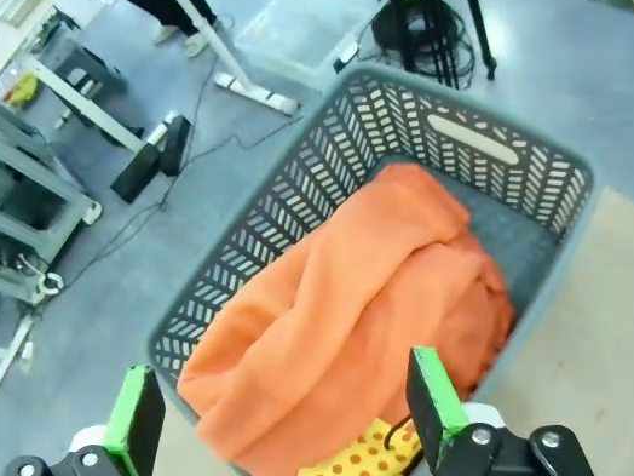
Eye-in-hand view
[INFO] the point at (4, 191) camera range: 1.89 m
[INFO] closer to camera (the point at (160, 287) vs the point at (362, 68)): the point at (362, 68)
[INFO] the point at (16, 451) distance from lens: 1.63 m
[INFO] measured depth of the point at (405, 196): 0.36 m
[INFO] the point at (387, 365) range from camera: 0.23 m
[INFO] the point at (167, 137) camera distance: 1.89 m
